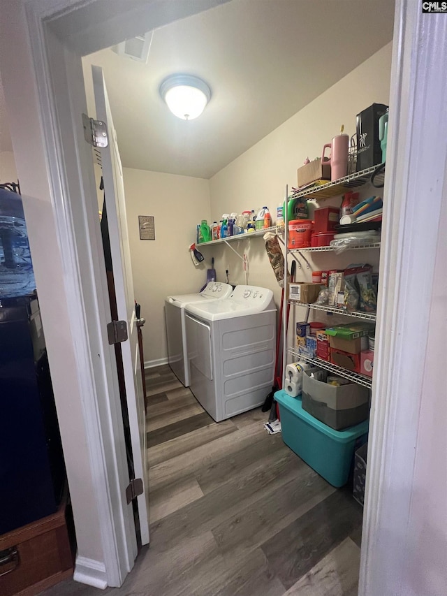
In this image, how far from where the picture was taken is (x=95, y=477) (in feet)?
2.91

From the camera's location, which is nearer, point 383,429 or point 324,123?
point 383,429

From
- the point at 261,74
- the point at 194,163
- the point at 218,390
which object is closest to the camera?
the point at 261,74

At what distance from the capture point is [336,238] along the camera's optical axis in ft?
4.29

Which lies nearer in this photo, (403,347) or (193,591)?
(403,347)

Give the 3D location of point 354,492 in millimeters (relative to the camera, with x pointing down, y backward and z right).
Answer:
(1091, -1310, 736)

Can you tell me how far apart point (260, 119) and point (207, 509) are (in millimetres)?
2686

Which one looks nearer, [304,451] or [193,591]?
[193,591]

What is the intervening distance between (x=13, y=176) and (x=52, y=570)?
103 inches

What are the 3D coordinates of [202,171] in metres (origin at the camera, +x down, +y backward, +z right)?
(-1.54, -2.84, -0.26)

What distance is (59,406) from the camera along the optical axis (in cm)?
85

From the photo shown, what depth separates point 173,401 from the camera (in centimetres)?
229

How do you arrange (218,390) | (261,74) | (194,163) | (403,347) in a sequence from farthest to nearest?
(194,163) > (218,390) > (261,74) > (403,347)

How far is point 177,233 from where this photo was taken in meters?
3.02

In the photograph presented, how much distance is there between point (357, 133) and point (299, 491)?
2.00 metres

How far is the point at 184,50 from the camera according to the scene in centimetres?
124

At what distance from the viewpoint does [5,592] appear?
3.00ft

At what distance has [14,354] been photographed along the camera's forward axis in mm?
831

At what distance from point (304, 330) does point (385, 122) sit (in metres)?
1.20

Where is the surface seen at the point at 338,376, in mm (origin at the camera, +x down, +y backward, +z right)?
(500, -1490, 735)

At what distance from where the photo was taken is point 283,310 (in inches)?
74.5

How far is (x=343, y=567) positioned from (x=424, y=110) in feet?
5.48

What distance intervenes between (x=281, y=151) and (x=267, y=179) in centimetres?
25
